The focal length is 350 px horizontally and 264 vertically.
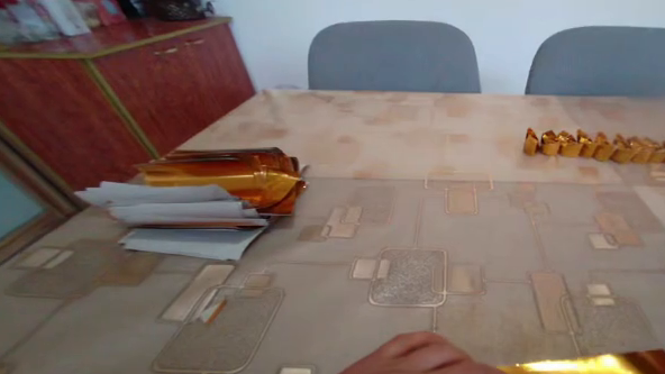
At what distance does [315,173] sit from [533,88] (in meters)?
0.58

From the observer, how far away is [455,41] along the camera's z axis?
29.87 inches

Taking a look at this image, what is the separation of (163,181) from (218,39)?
1452 mm

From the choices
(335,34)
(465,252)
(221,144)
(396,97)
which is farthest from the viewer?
(335,34)

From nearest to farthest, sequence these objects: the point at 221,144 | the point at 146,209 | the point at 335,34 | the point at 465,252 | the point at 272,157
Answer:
the point at 465,252 < the point at 146,209 < the point at 272,157 < the point at 221,144 < the point at 335,34

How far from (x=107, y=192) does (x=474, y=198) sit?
36.9 centimetres

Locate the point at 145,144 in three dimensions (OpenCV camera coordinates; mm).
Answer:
(-591, -198, 1419)

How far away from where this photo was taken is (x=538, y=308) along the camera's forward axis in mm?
270

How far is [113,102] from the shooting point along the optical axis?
129.2 cm

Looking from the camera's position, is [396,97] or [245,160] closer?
[245,160]

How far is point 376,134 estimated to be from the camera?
23.22 inches

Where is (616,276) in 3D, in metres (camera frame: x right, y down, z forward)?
(0.257, 0.114, 0.276)

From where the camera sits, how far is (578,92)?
0.66 m

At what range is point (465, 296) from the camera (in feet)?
0.97

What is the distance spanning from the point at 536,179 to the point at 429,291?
25.2 cm

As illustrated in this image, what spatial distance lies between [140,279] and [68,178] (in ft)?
4.94

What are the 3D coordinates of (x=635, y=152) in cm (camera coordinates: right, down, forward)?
(42.6, -6.2, 40.4)

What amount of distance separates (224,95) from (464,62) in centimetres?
127.0

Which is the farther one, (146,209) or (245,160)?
(245,160)

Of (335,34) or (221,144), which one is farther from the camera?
(335,34)

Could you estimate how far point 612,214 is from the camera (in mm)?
340

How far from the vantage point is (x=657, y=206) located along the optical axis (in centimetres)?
33.5

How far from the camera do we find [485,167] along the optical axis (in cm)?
46.1
